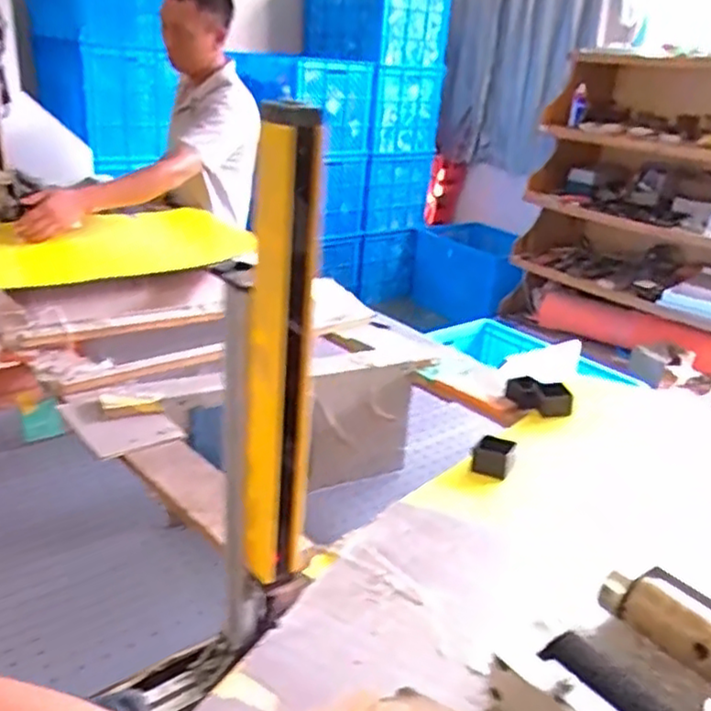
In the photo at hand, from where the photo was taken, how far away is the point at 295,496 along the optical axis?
507 millimetres

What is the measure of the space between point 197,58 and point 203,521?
4.982ft

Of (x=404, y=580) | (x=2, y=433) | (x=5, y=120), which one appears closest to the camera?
(x=404, y=580)

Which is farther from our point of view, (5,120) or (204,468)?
(5,120)

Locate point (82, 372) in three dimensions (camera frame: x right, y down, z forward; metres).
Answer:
(-0.446, 0.028, 1.109)

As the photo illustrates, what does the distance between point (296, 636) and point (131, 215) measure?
1.778 m

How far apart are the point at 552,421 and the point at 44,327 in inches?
35.39

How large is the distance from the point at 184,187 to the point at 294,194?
1722mm

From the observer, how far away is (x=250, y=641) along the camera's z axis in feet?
1.863

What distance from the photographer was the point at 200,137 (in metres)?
2.037

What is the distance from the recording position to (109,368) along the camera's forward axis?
43.90 inches

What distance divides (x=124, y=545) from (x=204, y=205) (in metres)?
1.339

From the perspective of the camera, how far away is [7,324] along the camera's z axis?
138.8cm

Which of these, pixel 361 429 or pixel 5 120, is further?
pixel 5 120

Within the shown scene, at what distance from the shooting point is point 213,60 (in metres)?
1.954

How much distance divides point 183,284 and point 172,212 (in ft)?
1.715

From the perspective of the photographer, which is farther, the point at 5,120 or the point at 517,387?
the point at 5,120

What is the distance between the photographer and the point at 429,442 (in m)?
1.358

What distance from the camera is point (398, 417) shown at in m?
1.181

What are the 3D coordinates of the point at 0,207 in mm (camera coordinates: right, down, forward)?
(-1097, -457, 2100)

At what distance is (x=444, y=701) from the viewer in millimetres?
522

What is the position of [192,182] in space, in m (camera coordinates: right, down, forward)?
(-0.478, -0.508, 1.998)

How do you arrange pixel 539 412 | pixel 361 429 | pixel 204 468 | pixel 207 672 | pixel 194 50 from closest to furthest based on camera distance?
pixel 207 672 → pixel 204 468 → pixel 539 412 → pixel 361 429 → pixel 194 50
